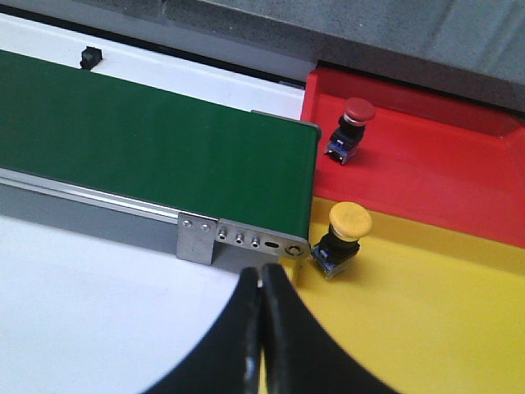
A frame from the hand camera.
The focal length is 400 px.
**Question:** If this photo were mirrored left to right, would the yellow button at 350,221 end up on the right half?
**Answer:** No

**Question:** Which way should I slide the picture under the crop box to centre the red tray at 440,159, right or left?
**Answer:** Left

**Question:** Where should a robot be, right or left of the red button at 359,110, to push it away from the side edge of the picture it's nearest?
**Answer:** Right

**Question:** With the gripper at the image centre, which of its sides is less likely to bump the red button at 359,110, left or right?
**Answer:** Left

